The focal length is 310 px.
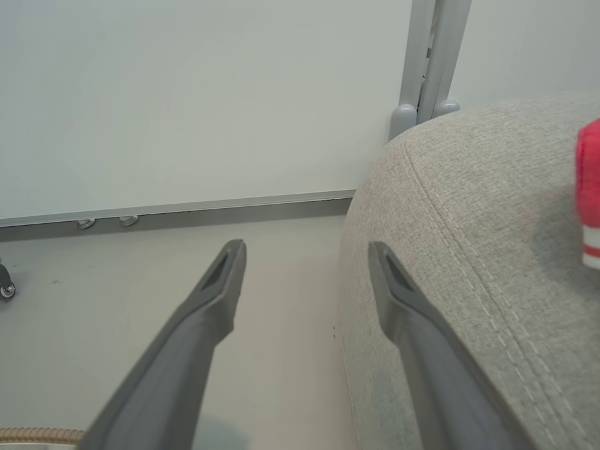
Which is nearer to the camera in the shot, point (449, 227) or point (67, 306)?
point (449, 227)

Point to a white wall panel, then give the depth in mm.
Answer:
(145, 94), 449 mm

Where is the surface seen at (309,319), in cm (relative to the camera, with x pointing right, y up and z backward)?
(1.5, -14.6, -47.6)

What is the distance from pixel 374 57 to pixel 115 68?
368 millimetres

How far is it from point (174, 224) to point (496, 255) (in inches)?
25.22

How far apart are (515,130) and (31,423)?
62.8 centimetres

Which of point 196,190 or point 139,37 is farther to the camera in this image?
point 196,190

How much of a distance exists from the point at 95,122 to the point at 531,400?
58.9 cm

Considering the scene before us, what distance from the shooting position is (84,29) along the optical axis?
0.39 m

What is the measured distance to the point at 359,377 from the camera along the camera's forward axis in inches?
8.49

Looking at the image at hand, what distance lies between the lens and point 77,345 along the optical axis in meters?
0.47

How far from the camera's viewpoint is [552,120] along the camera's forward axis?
18.1 centimetres

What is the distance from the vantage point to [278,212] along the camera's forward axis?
0.67m

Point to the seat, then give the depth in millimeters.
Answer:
(489, 249), 137 millimeters

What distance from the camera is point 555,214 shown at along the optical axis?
0.13 m

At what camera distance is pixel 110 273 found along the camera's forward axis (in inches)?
22.57

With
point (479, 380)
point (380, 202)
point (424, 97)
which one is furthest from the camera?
point (424, 97)

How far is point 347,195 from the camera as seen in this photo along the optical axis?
59.9 centimetres

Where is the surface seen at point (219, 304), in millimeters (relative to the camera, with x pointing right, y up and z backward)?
(-22, -21, -82)
